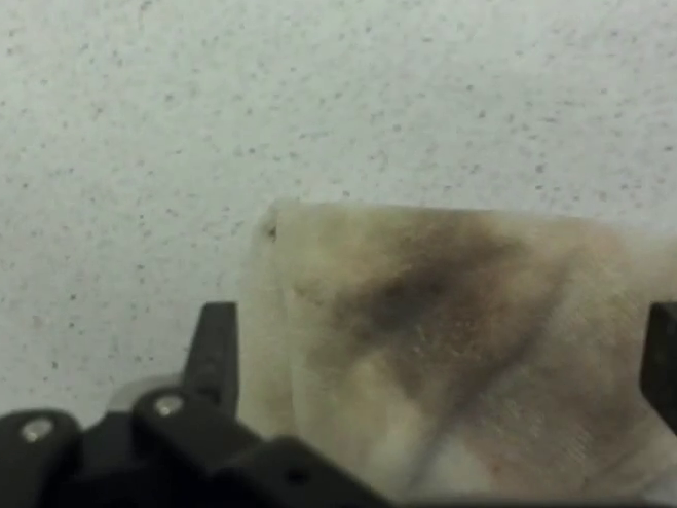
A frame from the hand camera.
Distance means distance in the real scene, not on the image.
What's the length of the vector from the point at 556,152 to the point at 341,229?
7.5 cm.
How far from the camera would you say the point at 60,130 is?
27.0 cm.
What's the depth of the point at 284,402 in this frame?
27.2 cm.
Find the real distance, not the image one, between the point at 284,402 and the point at 8,91.
15.3 cm.
